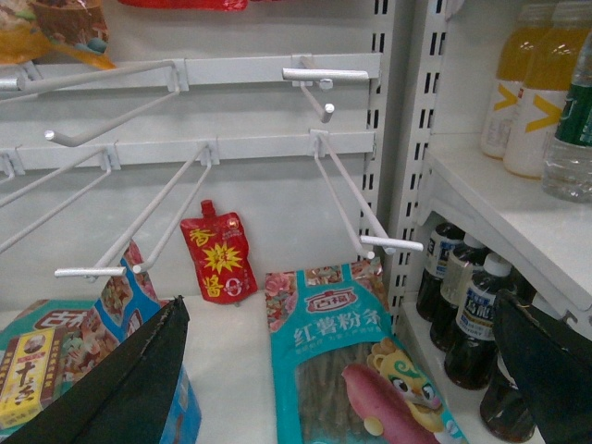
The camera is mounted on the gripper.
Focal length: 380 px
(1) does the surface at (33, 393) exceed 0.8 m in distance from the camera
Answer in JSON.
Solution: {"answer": false}
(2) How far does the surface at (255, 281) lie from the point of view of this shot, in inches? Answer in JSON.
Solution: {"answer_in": 24.9}
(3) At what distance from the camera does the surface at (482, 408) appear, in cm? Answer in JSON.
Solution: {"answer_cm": 49.4}
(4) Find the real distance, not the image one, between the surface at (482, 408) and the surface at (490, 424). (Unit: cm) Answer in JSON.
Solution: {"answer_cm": 2.2}
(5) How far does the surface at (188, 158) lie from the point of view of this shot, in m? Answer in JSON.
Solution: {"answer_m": 0.494}
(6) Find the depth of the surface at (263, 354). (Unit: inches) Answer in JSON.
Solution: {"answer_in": 20.7}
